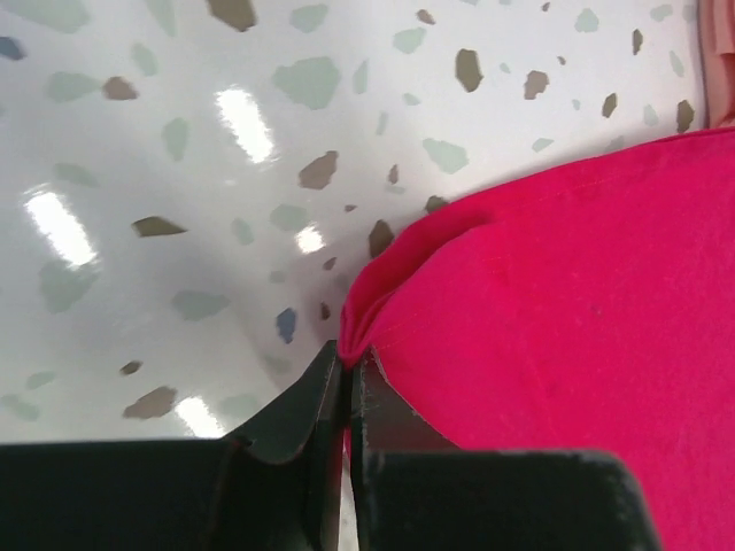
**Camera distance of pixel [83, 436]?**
17.3 cm.

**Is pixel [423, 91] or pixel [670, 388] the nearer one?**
Pixel [423, 91].

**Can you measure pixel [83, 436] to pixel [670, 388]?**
30.5 cm.

